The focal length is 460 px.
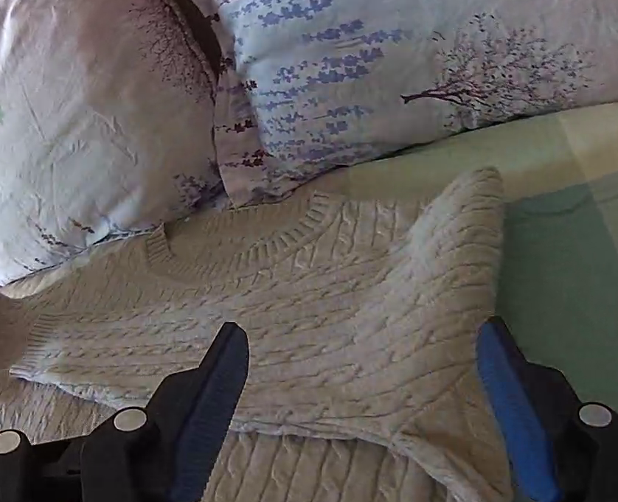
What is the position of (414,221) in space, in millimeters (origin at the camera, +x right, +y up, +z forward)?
(67, 19, 283)

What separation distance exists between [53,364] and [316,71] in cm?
32.7

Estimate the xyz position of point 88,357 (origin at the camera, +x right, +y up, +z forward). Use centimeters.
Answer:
(-18.4, -9.0, 33.9)

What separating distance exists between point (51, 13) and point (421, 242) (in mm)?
367

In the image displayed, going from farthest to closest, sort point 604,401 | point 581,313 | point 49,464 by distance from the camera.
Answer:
point 581,313 → point 604,401 → point 49,464

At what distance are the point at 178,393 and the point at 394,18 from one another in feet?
0.89

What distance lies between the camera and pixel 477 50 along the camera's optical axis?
265mm

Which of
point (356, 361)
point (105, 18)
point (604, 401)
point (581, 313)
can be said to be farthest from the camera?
point (105, 18)

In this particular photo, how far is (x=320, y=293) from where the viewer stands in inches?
11.01

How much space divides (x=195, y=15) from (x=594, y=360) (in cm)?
41.6

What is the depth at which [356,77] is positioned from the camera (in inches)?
12.34

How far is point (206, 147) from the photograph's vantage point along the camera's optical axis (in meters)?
0.41

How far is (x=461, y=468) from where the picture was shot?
0.15 meters

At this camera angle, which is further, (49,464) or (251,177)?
(251,177)

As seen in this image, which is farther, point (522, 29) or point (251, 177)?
point (251, 177)

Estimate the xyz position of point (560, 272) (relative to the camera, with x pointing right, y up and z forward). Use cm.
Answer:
(12.5, -1.3, 20.3)

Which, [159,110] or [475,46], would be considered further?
[159,110]

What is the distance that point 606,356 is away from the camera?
0.524 ft

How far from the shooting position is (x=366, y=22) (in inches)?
11.01

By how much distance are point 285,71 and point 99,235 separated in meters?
0.28

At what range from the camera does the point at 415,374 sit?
202 millimetres

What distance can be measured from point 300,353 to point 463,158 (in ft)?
0.58

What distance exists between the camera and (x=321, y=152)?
1.207 feet
